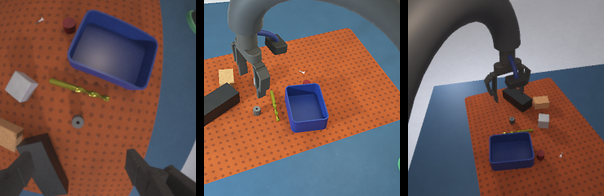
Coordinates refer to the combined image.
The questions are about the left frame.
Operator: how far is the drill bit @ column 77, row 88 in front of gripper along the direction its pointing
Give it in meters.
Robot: 0.124 meters
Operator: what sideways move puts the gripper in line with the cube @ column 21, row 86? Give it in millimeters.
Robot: 99 millimeters to the left
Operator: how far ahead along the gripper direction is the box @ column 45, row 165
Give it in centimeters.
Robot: 8.0 centimeters
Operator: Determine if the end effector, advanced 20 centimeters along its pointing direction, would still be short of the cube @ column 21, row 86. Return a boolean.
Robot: false
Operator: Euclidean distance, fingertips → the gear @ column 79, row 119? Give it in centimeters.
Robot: 11.0 centimeters
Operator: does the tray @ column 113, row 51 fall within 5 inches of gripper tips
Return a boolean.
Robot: false
